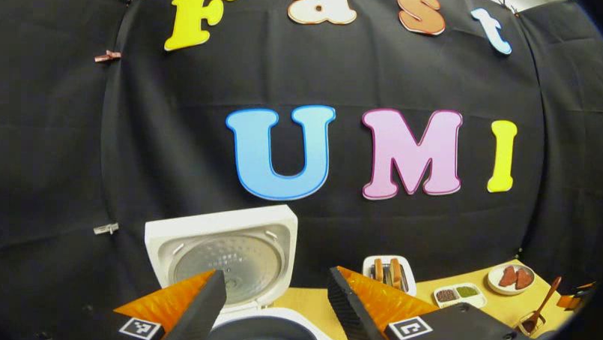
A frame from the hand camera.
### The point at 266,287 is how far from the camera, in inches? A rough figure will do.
16 in

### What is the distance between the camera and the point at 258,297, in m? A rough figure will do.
0.41 m

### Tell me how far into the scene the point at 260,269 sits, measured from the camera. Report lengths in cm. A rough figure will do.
39 cm

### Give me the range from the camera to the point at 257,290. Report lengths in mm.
402 mm

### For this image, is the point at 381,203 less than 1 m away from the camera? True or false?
true

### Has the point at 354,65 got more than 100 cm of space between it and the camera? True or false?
false

